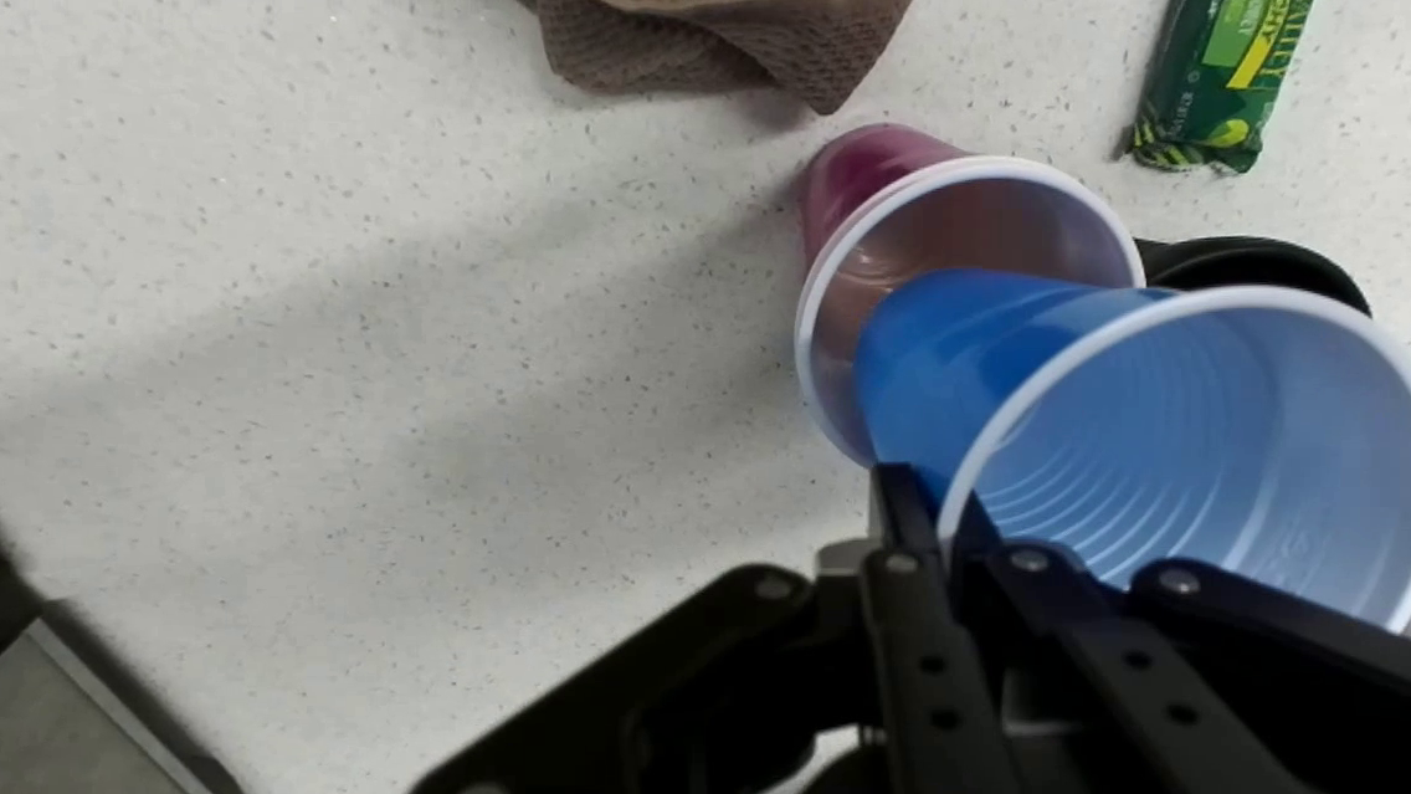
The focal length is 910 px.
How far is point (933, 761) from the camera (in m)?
0.084
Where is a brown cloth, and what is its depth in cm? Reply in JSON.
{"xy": [636, 41], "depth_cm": 28.1}
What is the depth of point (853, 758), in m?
0.097
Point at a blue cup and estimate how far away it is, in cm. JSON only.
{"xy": [1160, 423], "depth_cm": 20.3}
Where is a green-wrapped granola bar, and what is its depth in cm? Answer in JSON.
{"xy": [1232, 29], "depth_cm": 30.3}
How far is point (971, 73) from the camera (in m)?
0.327
